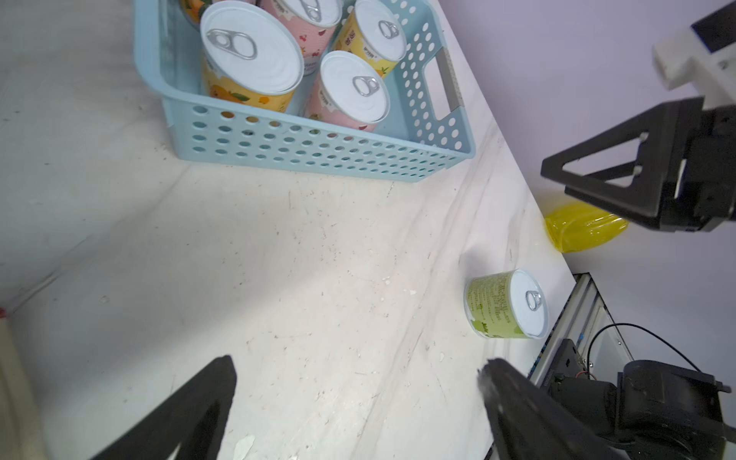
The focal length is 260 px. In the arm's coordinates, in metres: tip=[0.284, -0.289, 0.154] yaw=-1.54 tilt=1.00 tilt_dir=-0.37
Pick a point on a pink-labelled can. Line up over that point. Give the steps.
Pink-labelled can: pixel (349, 101)
Going straight down, the gripper lands at: (272, 360)
Offset right in the picture: about 0.025 m
Offset up in the picture: about 0.202 m
Picture right, in the arm's axes = (cos(yaw), sin(yaw)) = (cos(-1.54), sin(-1.54)) = (0.031, -1.000)
Picture up, in the arm's axes = (-sin(yaw), cos(yaw)) = (1.000, 0.031)
Move = offset right * picture right + offset up * picture up = 0.025 * (0.031, -1.000) + 0.202 * (1.000, 0.031) = (0.203, -0.019) m
New position = tip + move = (0.284, -0.289) + (0.203, -0.019) = (0.487, -0.308) m
Length of the move = sqrt(0.203^2 + (-0.019)^2) = 0.204 m
Already lined up (within 0.02 m)? 0.204 >= 0.02, so no
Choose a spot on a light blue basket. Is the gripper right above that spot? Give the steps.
Light blue basket: pixel (262, 138)
Going straight down, the gripper lands at: (272, 360)
Offset right in the picture: about -0.041 m
Offset up in the picture: about 0.143 m
Picture right, in the arm's axes = (cos(yaw), sin(yaw)) = (cos(-1.54), sin(-1.54)) = (0.031, -1.000)
Picture up, in the arm's axes = (-sin(yaw), cos(yaw)) = (1.000, 0.031)
Move = offset right * picture right + offset up * picture up = -0.041 * (0.031, -1.000) + 0.143 * (1.000, 0.031) = (0.142, 0.045) m
New position = tip + move = (0.284, -0.289) + (0.142, 0.045) = (0.426, -0.244) m
Length of the move = sqrt(0.142^2 + 0.045^2) = 0.149 m
Lined up (within 0.02 m)? 0.149 >= 0.02, so no
